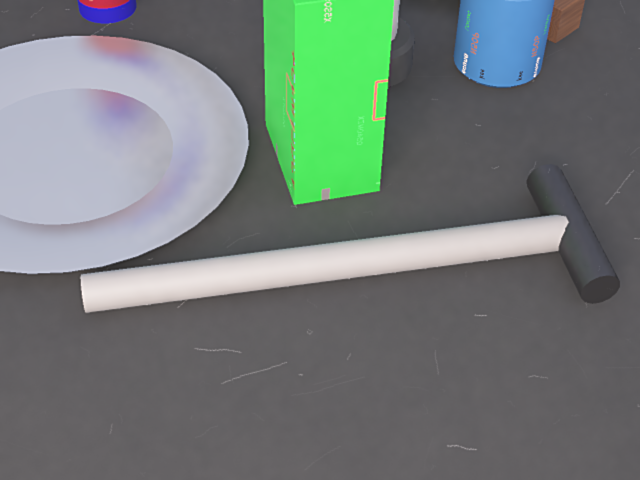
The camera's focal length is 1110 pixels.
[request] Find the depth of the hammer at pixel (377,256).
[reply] 72.7 cm
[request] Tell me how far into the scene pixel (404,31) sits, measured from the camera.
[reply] 88.6 cm
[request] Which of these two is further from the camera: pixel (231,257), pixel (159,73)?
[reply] Pixel (159,73)
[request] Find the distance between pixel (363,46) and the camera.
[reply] 70.8 cm
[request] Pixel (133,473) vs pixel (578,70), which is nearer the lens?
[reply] Pixel (133,473)
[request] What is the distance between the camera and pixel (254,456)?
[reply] 64.1 cm
